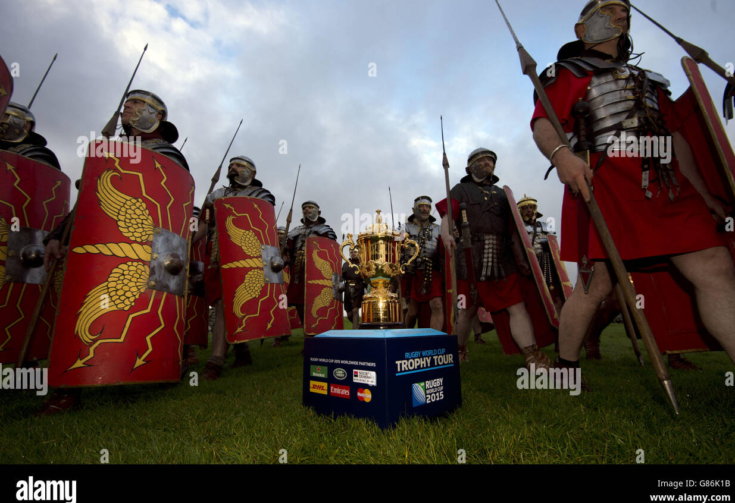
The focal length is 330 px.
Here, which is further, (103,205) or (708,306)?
(103,205)

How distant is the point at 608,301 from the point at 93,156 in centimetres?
481

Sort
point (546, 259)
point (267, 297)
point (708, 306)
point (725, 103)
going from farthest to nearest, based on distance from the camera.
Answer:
point (546, 259) > point (267, 297) > point (725, 103) > point (708, 306)

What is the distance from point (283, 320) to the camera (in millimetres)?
3460

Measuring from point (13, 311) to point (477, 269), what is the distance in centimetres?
386

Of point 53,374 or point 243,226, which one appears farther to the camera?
point 243,226

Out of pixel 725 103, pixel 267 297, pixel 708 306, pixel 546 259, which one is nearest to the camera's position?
pixel 708 306

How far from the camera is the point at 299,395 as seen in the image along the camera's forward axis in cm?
223

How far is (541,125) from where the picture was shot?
203cm

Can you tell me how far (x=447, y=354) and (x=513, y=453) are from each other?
0.65 metres

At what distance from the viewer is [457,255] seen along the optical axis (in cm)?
376

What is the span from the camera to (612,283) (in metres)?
2.01

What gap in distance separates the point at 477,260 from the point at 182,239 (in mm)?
2737

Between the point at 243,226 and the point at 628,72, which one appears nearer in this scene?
the point at 628,72

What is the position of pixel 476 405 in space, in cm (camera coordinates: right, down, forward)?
(62, 87, 183)

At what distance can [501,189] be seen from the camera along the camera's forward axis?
12.2 feet

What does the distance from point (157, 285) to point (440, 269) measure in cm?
380

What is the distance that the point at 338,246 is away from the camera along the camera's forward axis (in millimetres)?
5522

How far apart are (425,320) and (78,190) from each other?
15.1 ft

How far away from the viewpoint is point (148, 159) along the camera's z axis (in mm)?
2291

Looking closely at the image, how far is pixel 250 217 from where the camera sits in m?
3.41

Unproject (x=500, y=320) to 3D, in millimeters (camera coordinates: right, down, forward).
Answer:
(1683, 876, 4087)

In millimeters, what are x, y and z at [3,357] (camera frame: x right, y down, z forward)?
(-2580, 754, 2362)
